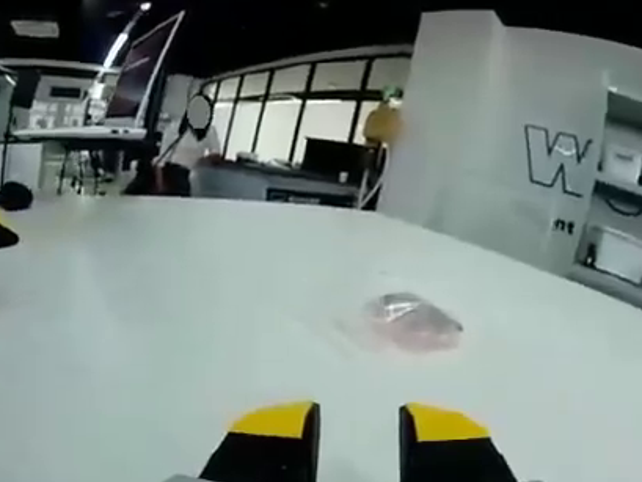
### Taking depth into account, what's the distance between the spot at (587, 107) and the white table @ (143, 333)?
Estimated: 298.7 cm.

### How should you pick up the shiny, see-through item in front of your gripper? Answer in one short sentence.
Lower the open fingers around it and close them gently so it isn't crushed.

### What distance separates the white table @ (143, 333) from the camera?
Maybe 19.5 cm.

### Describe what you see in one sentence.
A small, see-through pinkish item lies on a broad white surface in front of two yellow-and-black gripper fingers, with an office-like room behind it.

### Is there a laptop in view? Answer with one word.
Yes

